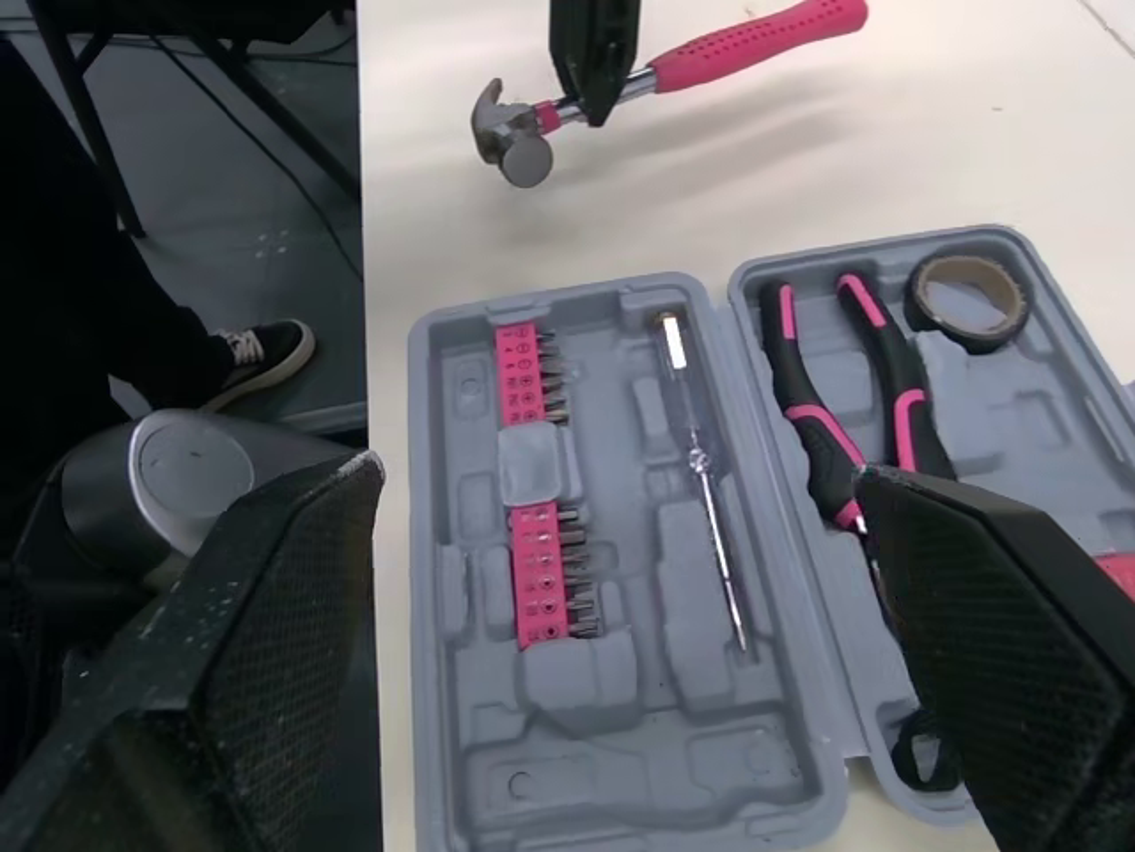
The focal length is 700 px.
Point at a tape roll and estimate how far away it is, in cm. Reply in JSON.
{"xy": [1006, 293], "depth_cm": 26.2}
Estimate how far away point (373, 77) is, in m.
0.39
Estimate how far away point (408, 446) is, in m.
0.26
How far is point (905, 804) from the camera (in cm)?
18.6
